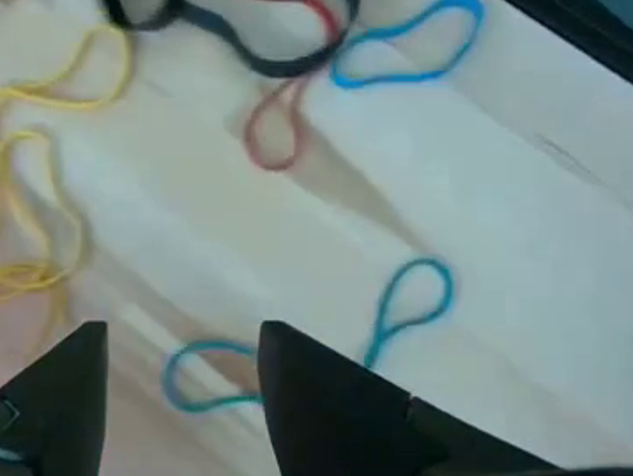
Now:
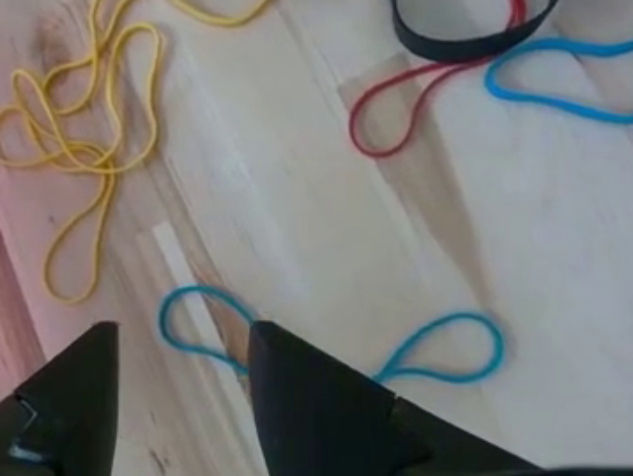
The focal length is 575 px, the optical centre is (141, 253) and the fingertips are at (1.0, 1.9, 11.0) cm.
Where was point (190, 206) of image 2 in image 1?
[145, 278]
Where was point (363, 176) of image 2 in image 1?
[278, 188]
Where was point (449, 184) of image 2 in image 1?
[349, 168]
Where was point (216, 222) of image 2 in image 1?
[179, 281]
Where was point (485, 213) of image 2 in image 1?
[384, 179]
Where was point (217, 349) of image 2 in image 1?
[231, 394]
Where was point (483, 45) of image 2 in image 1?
[319, 53]
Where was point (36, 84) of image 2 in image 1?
out of view
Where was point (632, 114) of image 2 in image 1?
[439, 67]
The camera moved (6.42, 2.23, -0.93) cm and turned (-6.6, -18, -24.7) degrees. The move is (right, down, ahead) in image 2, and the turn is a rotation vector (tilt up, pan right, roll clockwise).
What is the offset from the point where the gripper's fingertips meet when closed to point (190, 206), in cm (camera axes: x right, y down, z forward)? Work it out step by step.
In image 1: (145, 278)
Lens distortion: small
Without the rotation = (145, 278) rotated by (6.6, 18, 24.7) degrees = (330, 252)
Parallax in x = 330 - 190 = 140 px
Pixels from centre = 330 - 141 = 189 px
Depth = (focal length * move right - pixels from centre * move ahead) / parallax = (575 * 6.42 - 189 * (-0.93)) / 140 = (3691.5 - (-175.77)) / 140 = 3867.27 / 140 = 27.6 cm
Right of the camera = (x - centre x) * depth / focal length = (190 - 141) * 27.6 / 575 = 2.4 cm
Down from the camera = (y - centre y) * depth / focal length = (206 - 253) * 27.6 / 575 = -2.3 cm
From the fingertips = (right, down, depth) - fingertips = (2.4, -2.3, 27.6) - (1.0, 1.9, 11.0) = (1.4, -4.2, 16.6) cm
Would the fingertips close on that exact spot? no
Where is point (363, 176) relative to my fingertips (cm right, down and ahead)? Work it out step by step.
In image 1: (278, 188)
Lens distortion: small
Without the rotation = (278, 188) rotated by (6.6, 18, 24.7) degrees = (524, 224)
Parallax in x = 524 - 363 = 161 px
Pixels from centre = 524 - 141 = 383 px
Depth = (focal length * move right - pixels from centre * move ahead) / parallax = (575 * 6.42 - 383 * (-0.93)) / 161 = (3691.5 - (-356.19)) / 161 = 4047.69 / 161 = 25.1 cm
Right of the camera = (x - centre x) * depth / focal length = (363 - 141) * 25.1 / 575 = 9.7 cm
Down from the camera = (y - centre y) * depth / focal length = (176 - 253) * 25.1 / 575 = -3.4 cm
From the fingertips = (right, down, depth) - fingertips = (9.7, -3.4, 25.1) - (1.0, 1.9, 11.0) = (8.7, -5.3, 14.1) cm
Would the fingertips close on that exact spot? no
